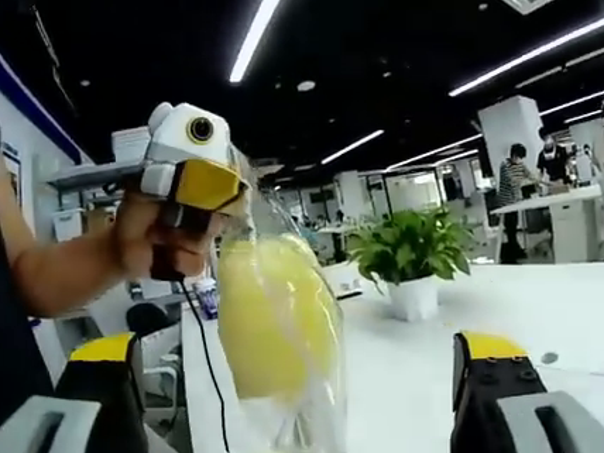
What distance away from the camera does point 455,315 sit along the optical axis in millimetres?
735

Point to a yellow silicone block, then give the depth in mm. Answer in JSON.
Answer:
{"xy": [275, 319], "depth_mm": 95}

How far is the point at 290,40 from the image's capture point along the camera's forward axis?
243.6 centimetres

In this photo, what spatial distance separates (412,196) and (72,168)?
5.283 m

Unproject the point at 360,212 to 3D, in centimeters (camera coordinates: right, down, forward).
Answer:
(112.1, -26.6, 561.9)

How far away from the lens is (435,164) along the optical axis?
539.8 cm

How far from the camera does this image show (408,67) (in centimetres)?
309.1

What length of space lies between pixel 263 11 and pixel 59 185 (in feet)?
7.581

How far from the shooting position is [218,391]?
0.582 meters

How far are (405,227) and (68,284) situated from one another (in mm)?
739

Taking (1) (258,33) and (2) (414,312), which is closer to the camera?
(2) (414,312)

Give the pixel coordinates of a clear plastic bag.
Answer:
(304, 418)

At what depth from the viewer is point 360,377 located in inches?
22.31

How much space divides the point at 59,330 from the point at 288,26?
325.7 cm

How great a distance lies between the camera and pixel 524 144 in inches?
149.13

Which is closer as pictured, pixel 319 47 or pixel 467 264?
pixel 467 264

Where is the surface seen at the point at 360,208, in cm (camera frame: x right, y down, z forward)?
(112.4, -34.8, 563.3)

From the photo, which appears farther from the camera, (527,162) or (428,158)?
(428,158)

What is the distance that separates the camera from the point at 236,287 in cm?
10.2

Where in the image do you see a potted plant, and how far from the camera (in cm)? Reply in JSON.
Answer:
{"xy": [409, 256], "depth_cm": 71.6}
